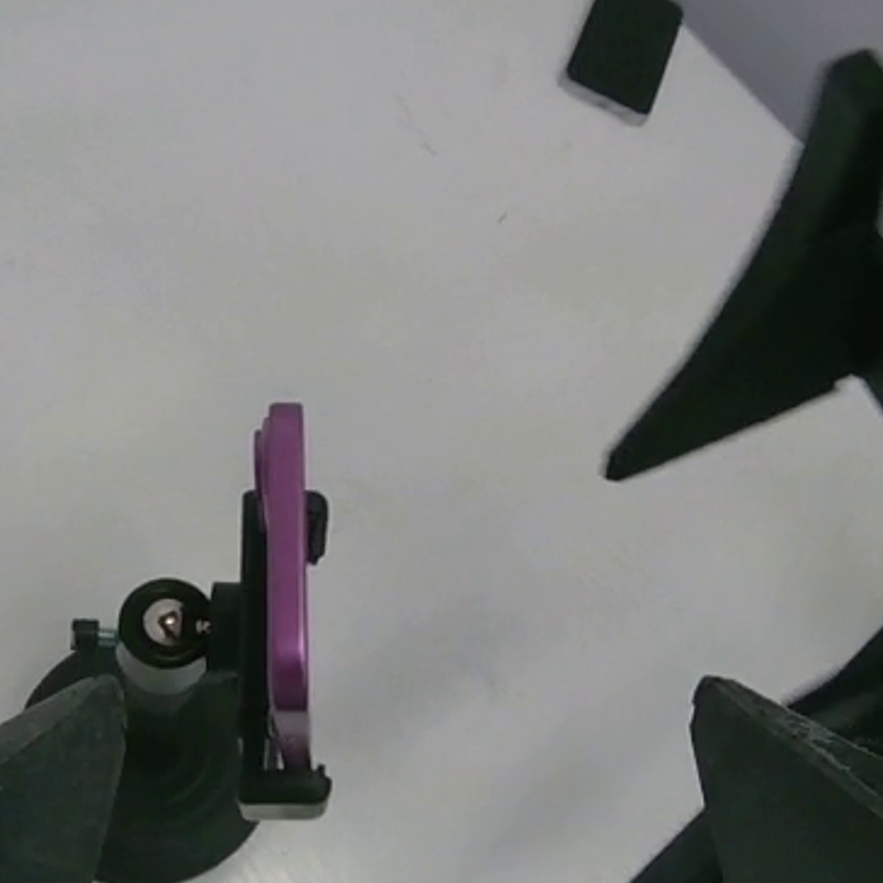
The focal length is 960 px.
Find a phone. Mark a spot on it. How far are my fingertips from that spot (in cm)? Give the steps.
Where the fingertips would meet: at (406, 697), depth ≈ 14.9 cm
Phone: at (631, 27), depth ≈ 71.0 cm
Forward = object depth - fingertip depth = 71.0 - 14.9 = 56.1 cm
Right of the fingertips ≈ 16.3 cm
Down from the fingertips ≈ -43.9 cm
Total distance = √(forward² + right² + down²) = √(56.1² + 16.3² + (-43.9)²) = 73.1 cm
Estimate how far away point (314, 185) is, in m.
0.572
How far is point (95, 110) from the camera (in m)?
0.550
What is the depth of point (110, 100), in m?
0.555
